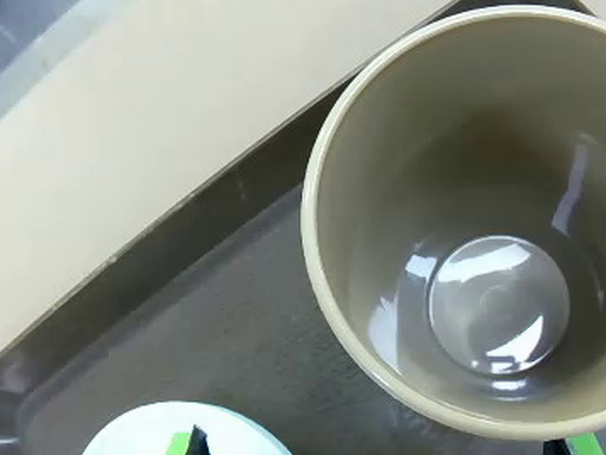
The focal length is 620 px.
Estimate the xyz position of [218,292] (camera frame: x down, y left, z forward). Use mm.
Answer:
(32, 42, 299)

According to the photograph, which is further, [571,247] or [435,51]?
[571,247]

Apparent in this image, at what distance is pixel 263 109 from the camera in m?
0.321

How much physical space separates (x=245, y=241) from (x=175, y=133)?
7.9 centimetres

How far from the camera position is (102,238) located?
0.329 metres

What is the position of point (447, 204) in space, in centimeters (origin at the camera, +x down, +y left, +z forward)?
(-0.7, -4.6, 19.2)

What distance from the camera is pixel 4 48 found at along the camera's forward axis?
163.0cm

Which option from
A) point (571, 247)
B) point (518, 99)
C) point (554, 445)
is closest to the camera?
point (554, 445)

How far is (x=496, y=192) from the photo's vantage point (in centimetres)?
19.3

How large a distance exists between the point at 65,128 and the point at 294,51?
0.488ft

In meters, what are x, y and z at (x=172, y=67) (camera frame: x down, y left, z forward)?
(-0.093, 0.077, 0.345)

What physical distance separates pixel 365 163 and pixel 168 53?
243 millimetres

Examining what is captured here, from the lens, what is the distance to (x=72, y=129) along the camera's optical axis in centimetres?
35.5

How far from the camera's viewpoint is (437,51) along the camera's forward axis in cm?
12.9

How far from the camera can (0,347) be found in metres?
0.332

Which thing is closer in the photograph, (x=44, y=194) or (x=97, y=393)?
(x=97, y=393)

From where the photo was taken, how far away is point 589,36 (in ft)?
0.388

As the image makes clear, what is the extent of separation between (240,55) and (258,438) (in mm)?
209

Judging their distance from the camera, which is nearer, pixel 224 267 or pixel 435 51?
pixel 435 51

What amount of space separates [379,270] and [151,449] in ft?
0.446

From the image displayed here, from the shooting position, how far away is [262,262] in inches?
11.67

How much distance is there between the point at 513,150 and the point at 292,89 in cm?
17.0

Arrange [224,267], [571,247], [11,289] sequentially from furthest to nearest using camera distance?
[11,289] → [224,267] → [571,247]
